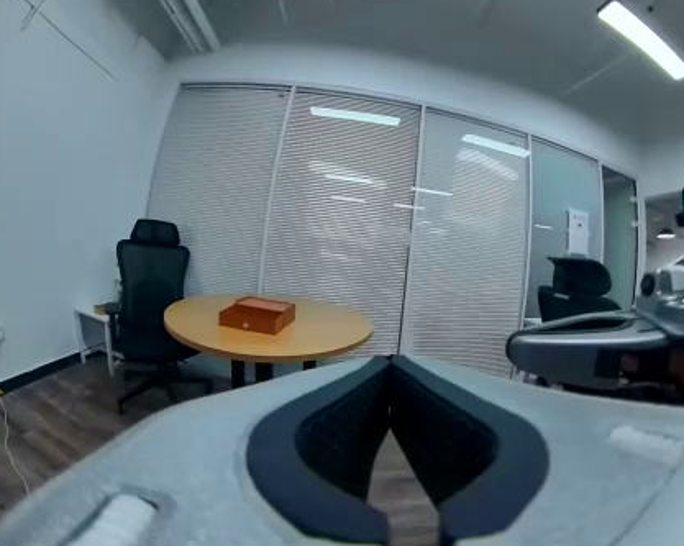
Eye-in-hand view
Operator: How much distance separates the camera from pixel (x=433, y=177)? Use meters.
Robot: Roughly 1.79 meters.
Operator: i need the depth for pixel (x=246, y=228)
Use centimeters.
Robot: Roughly 189 centimeters.
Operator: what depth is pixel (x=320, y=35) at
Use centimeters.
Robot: Roughly 168 centimeters.
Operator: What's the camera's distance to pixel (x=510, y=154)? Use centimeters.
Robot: Roughly 173 centimeters.
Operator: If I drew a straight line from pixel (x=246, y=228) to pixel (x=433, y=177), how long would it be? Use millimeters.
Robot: Roughly 1527 millimeters.
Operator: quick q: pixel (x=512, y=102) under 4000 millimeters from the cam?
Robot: Yes.
